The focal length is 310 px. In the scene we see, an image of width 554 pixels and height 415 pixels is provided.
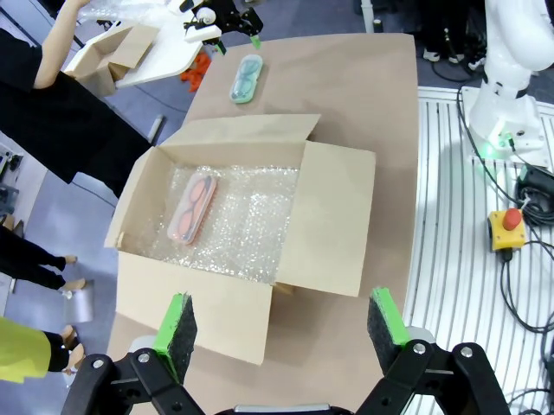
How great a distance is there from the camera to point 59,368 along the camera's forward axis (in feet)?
4.689

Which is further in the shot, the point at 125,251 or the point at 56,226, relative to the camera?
the point at 56,226

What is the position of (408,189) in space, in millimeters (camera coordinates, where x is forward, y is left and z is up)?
(544, -242, 41)

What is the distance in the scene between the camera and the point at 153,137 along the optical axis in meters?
2.238

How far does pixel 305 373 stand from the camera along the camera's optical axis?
18.84 inches

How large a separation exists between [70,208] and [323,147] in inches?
103.91

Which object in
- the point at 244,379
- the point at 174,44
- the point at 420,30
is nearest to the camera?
the point at 244,379

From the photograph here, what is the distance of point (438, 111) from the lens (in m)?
0.743

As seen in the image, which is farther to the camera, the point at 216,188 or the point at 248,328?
the point at 216,188

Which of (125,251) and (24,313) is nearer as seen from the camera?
(125,251)

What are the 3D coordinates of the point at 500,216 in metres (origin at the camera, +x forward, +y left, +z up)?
(0.547, -0.475, -0.009)

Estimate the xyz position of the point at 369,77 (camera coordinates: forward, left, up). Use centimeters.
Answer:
(67.4, -21.9, 31.9)

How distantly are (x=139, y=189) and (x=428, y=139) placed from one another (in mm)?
701

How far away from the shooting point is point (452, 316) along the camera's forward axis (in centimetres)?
55.5

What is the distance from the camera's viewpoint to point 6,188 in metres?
2.682

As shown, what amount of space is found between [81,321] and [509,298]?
2341mm

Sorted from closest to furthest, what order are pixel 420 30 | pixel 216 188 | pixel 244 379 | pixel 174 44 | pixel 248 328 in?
pixel 248 328 < pixel 244 379 < pixel 216 188 < pixel 174 44 < pixel 420 30

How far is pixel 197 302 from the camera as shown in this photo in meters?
0.497

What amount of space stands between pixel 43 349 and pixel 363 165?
6.137 feet

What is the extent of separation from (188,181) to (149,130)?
1893 millimetres

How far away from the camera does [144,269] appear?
0.548 m

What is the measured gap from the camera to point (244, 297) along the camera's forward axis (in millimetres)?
464

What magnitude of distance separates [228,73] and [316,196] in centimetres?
55.1
